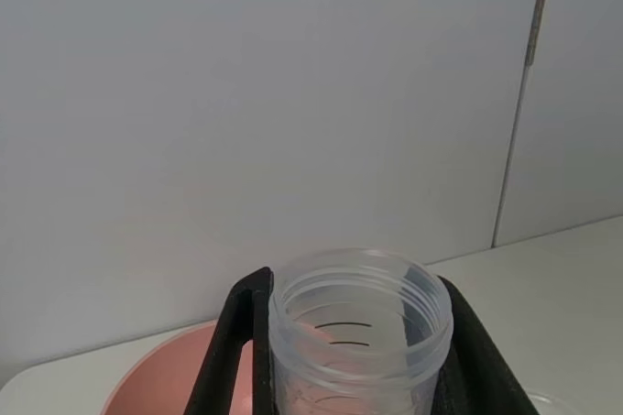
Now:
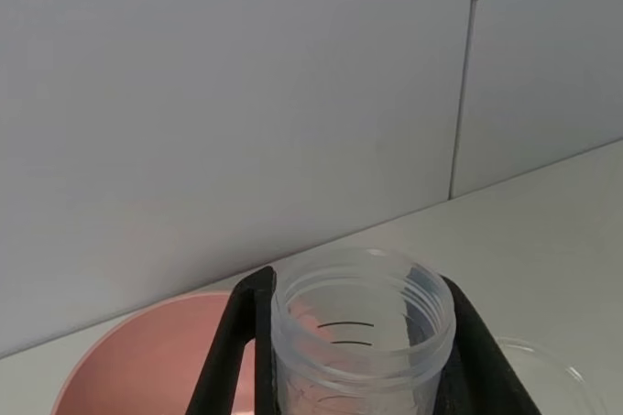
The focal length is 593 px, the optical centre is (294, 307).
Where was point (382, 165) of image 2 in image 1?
[429, 211]
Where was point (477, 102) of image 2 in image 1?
[526, 159]
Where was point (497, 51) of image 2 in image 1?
[549, 114]
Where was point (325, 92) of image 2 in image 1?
[381, 142]
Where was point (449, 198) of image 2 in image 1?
[492, 246]
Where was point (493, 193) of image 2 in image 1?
[536, 246]
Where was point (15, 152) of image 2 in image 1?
[95, 176]
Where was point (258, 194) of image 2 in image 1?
[310, 229]
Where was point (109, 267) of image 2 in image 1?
[165, 285]
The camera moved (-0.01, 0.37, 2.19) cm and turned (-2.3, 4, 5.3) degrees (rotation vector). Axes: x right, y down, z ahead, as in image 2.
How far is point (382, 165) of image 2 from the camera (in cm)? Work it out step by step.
Same point in image 1: (429, 211)
Lens distortion: small
Corrected for the turn = (429, 211) rotated by (2.3, -4, -5.3) degrees = (377, 178)
Parallax in y = 178 - 165 = 13 px
Pixels from centre = 178 - 307 = -129 px
Depth = (focal length × move down - pixels from centre × move ahead) / parallax = (593 × 0.37 - (-129) × 2.19) / 13 = (219.41 - (-282.51)) / 13 = 501.92 / 13 = 38.6 cm
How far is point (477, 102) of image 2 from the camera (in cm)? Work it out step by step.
Same point in image 1: (526, 159)
Lens distortion: small
Corrected for the turn = (526, 159) rotated by (2.3, -4, -5.3) degrees = (466, 119)
Parallax in y = 119 - 102 = 17 px
Pixels from centre = 119 - 307 = -188 px
Depth = (focal length × move down - pixels from centre × move ahead) / parallax = (593 × 0.37 - (-188) × 2.19) / 17 = (219.41 - (-411.72)) / 17 = 631.13 / 17 = 37.1 cm
